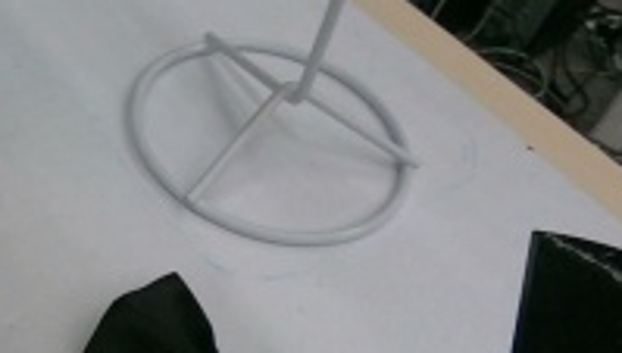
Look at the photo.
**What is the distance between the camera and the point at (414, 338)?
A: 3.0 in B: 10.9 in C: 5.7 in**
B

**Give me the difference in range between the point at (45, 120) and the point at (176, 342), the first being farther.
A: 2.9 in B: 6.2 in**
A

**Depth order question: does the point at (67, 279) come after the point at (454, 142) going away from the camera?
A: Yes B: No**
B

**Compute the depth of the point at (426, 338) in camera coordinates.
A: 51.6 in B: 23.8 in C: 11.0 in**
C

